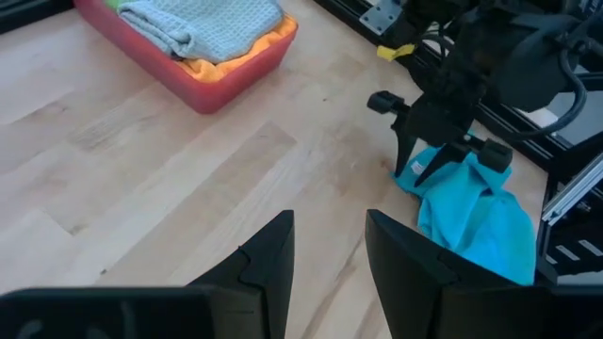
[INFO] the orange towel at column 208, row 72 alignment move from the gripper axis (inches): left: 4.5, up: 1.8
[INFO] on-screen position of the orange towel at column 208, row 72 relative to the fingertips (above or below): above
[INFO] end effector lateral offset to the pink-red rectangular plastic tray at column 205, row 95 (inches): left: 4.9
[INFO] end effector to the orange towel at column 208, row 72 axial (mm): 254
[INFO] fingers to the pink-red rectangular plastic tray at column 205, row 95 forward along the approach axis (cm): 26.5
